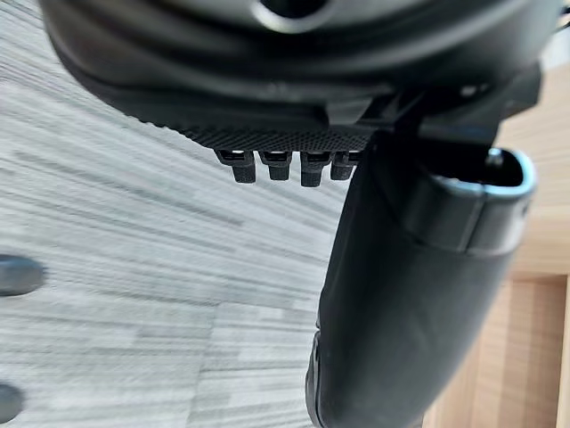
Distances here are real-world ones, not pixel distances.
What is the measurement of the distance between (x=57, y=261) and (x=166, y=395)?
345 millimetres

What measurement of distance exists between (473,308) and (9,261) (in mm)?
616

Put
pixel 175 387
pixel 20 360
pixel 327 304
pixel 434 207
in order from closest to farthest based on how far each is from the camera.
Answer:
pixel 434 207 < pixel 327 304 < pixel 20 360 < pixel 175 387

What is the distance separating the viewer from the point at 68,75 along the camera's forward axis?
481 mm

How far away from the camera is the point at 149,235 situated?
553mm

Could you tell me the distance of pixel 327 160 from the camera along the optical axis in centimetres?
11.9

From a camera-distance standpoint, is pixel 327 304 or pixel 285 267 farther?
pixel 285 267

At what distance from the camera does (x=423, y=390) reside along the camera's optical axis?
62mm

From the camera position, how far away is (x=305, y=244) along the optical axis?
807mm

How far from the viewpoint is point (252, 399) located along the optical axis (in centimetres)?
68.8

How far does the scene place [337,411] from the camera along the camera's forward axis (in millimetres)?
73

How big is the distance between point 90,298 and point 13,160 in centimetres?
26.5

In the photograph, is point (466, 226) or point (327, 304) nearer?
point (466, 226)

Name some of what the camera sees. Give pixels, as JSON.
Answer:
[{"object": "light wooden cabinet", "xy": [534, 311]}]

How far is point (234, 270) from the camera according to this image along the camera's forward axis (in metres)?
0.67

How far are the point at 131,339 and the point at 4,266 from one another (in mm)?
241

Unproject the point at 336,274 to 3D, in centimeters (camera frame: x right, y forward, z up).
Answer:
(1.0, 6.6, -1.2)

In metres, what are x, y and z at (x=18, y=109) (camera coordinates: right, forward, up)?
(-0.475, 0.440, 0.200)
